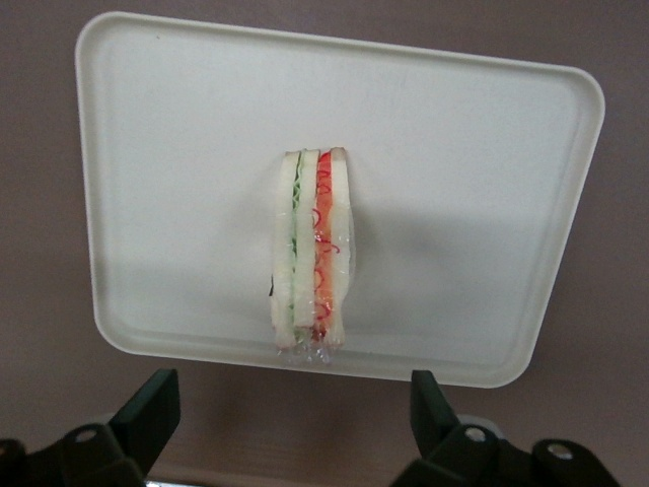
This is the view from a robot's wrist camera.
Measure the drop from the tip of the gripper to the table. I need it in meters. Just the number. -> 0.169
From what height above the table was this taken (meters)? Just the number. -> 0.309
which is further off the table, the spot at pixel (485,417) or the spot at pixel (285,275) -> spot at pixel (285,275)
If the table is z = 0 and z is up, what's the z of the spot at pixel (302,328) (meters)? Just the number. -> 0.071
